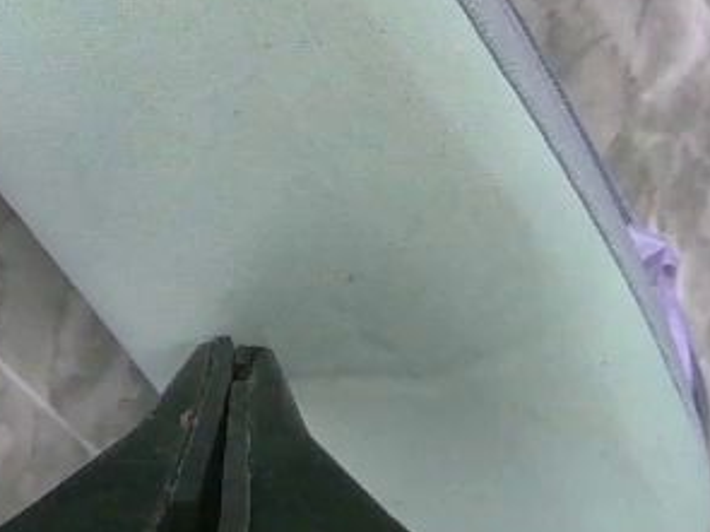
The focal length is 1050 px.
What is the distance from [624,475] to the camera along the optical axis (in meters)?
0.167

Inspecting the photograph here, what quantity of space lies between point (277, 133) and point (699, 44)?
0.107 m

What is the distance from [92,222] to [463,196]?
5.2cm

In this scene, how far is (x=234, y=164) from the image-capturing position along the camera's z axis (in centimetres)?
14.1

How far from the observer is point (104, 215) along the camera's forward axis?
0.477ft

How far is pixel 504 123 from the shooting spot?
0.140 meters

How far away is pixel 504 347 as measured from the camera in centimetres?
15.5

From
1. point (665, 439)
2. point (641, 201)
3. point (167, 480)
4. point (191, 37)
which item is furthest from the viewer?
point (641, 201)

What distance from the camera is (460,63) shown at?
0.447 feet

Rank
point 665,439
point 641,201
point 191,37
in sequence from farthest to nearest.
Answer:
1. point 641,201
2. point 665,439
3. point 191,37

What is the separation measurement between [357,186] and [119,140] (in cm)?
3.3

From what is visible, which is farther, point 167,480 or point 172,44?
point 172,44

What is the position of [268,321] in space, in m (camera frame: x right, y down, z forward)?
(-0.013, 0.008, 0.154)

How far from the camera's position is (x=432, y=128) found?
0.457 ft

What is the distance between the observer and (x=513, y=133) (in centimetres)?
14.1

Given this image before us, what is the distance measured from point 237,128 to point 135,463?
0.178 feet

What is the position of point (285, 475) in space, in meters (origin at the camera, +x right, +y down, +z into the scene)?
(-0.007, 0.019, 0.097)

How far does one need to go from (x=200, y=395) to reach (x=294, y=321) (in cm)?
3.4

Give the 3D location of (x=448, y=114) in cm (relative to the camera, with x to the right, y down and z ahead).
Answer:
(1.2, -2.0, 13.9)

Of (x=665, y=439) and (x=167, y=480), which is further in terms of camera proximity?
(x=665, y=439)

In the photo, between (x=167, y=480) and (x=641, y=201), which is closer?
(x=167, y=480)

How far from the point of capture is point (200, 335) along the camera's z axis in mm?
156
